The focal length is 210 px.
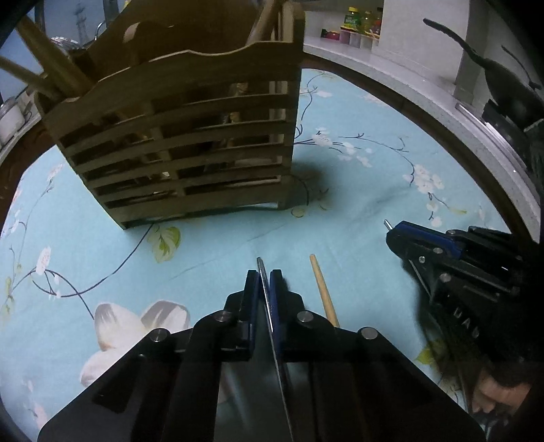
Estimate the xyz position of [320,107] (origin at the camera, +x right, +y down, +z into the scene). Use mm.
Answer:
(85, -167, 262)

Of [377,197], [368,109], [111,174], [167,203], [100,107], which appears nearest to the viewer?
[100,107]

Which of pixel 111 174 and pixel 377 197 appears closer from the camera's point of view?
pixel 111 174

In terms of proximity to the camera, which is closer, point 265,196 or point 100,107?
point 100,107

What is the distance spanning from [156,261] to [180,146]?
0.267ft

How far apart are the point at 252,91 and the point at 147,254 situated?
0.419 ft

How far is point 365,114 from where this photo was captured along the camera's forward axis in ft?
0.853

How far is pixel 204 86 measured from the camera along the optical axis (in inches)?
3.06

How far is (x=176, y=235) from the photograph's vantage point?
0.480 ft

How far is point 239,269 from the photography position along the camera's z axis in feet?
0.433

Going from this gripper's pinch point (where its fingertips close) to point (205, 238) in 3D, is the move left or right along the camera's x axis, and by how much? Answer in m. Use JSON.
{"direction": "left", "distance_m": 0.039}

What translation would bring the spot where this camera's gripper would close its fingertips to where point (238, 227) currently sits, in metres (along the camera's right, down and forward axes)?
(-0.016, -0.032, 0.019)

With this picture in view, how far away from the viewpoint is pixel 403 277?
0.124m

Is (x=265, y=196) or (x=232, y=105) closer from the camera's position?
(x=232, y=105)

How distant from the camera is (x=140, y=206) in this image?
13.4 centimetres

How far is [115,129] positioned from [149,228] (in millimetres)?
87

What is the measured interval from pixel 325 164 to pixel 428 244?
120 millimetres

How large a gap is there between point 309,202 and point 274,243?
0.152 ft

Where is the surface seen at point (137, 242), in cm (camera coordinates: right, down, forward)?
(-9.6, 1.5, 14.3)

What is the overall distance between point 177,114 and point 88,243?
0.146m

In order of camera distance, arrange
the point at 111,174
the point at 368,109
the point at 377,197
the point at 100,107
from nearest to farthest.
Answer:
the point at 100,107 → the point at 111,174 → the point at 377,197 → the point at 368,109

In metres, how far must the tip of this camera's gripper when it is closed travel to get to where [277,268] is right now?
0.012

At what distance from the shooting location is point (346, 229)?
147 millimetres

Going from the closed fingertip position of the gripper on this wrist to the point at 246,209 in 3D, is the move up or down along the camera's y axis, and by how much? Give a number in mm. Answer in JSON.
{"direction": "up", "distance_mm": 45}

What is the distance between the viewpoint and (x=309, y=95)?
0.955ft

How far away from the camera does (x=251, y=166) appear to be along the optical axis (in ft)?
0.412

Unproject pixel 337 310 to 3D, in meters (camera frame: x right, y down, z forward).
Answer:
(0.046, 0.053, 0.115)
